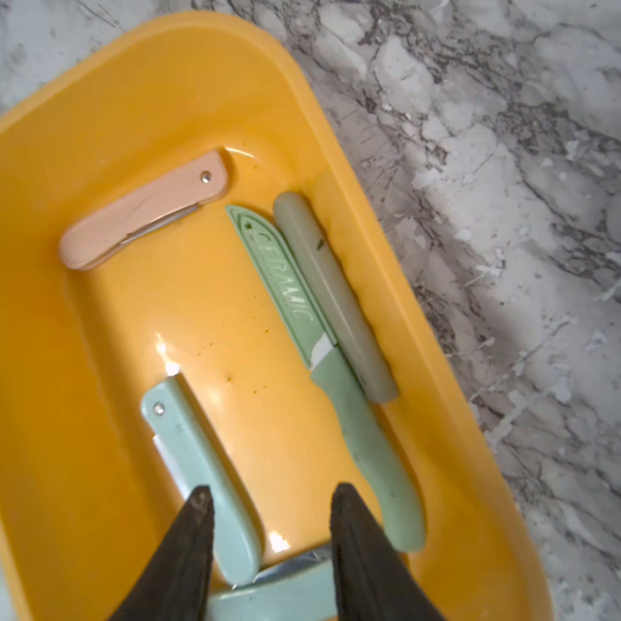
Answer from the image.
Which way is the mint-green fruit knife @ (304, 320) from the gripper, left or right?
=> right
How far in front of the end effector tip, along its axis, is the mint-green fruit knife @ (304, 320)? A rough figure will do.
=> 0.08 metres
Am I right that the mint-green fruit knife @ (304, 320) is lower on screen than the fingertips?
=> no
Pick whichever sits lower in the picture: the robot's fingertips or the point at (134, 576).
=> the point at (134, 576)
